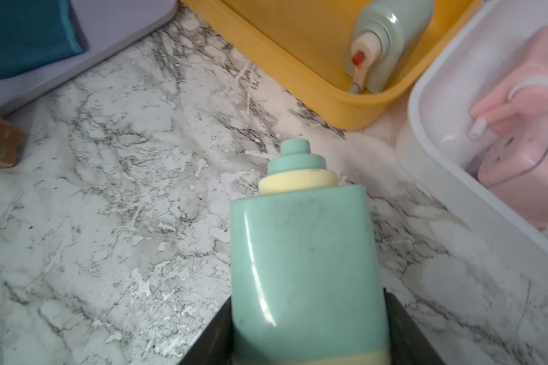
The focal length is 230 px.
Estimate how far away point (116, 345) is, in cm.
18.5
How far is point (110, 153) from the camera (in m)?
0.243
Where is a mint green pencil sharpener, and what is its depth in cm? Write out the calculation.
Pixel: (300, 249)
Opposite edges: (230, 266), (377, 263)
Apparent span = sqrt((377 - 230)**2 + (266 - 263)**2) = 147 px
Real span ~ 5.1 cm
Depth = focal length * real span / apparent span = 230 * 5.1 / 147 = 8.0 cm
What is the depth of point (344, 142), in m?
0.258
